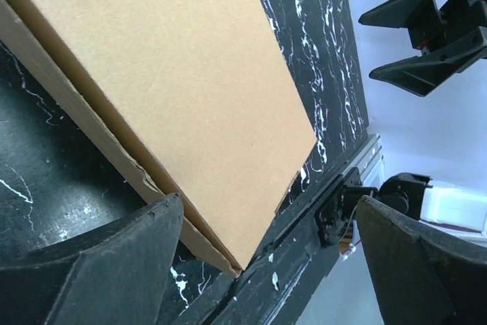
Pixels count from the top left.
Estimate how far the cardboard at pixel (164, 74) sits to the left or right of the gripper tips.
Answer: Left by 6.7 cm
